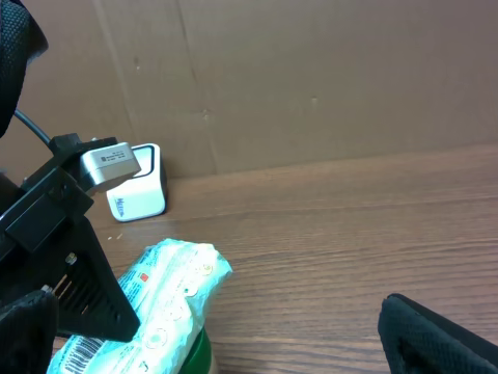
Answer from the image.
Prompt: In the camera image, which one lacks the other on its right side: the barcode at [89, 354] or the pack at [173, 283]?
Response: the pack

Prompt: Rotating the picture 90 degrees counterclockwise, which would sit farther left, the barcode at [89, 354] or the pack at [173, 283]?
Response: the pack

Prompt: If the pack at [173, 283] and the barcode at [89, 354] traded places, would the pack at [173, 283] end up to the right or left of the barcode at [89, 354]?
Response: left

